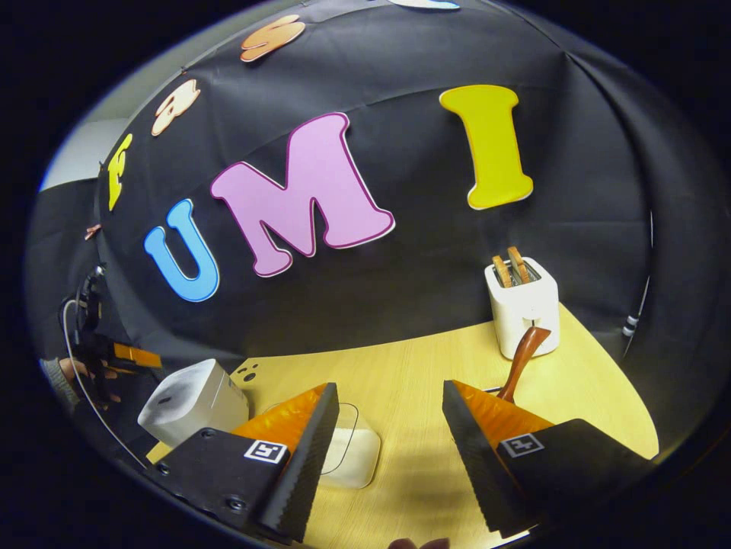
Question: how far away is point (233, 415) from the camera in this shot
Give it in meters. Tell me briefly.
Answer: 0.383 metres or so.

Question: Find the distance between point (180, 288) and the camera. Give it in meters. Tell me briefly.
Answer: Approximately 0.606 metres.

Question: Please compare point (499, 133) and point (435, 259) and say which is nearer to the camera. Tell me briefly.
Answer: Point (499, 133) is the nearer one.

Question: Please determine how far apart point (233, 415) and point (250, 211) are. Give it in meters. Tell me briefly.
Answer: Straight line: 0.499 metres.

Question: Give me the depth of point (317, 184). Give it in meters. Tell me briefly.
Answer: Looks like 0.435 metres.

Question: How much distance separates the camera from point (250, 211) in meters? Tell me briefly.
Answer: The camera is 0.472 metres from point (250, 211).

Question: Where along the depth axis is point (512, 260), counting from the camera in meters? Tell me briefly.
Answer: Looks like 0.480 metres.

